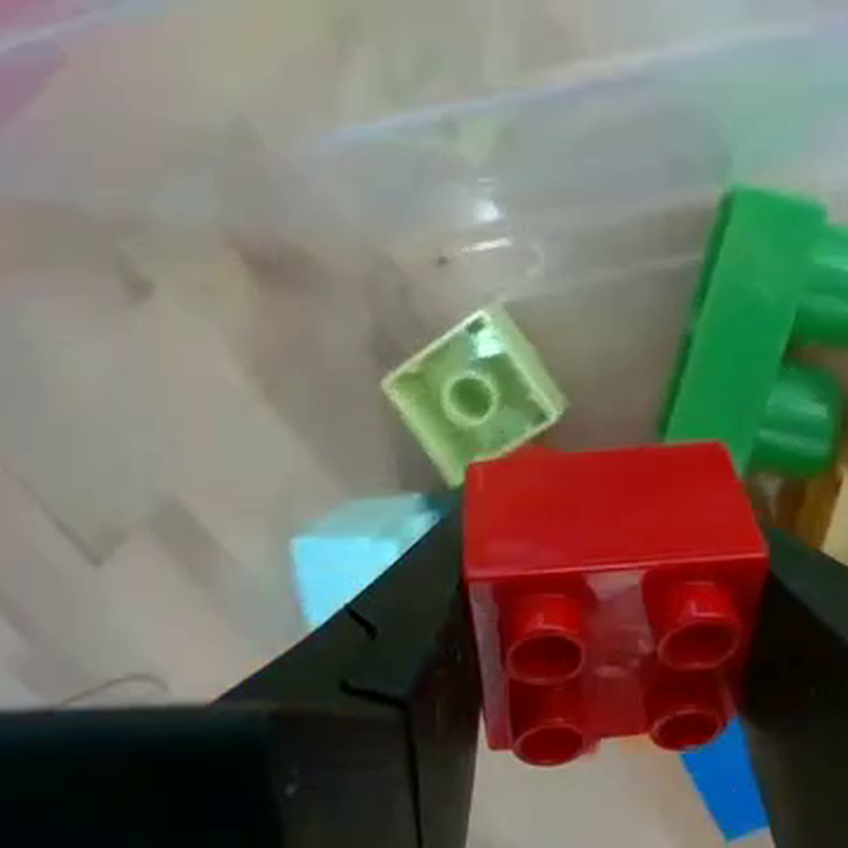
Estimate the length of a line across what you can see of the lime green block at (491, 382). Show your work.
Physical size ≈ 3.6 cm
Edge pixels: (415, 434), (536, 353)
Apparent size = √((536 - 415)² + (434 - 353)²) = 146 px
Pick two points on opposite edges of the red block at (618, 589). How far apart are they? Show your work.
Physical size ≈ 3.4 cm
Edge pixels: (602, 453), (636, 733)
Apparent size = √((636 - 602)² + (733 - 453)²) = 282 px
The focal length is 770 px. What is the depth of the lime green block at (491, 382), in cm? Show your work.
Depth = focal length × physical size / apparent size = 770 × 3.6 / 146 = 19.0 cm
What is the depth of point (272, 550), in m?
0.234
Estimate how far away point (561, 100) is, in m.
0.190
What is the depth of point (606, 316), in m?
0.200
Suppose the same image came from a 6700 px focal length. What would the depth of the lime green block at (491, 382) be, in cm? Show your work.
Depth = focal length × physical size / apparent size = 6700 × 3.6 / 146 = 165.2 cm
